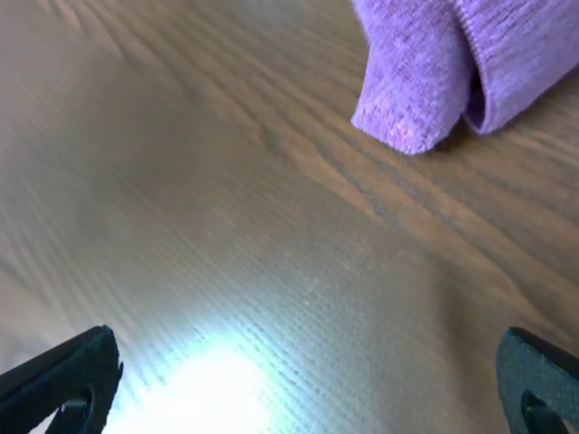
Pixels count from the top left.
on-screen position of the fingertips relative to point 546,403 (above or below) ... above
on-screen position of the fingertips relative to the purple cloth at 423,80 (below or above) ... below
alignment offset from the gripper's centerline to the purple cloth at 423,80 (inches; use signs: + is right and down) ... 2.2, -2.1
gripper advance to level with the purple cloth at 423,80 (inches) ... 4.8
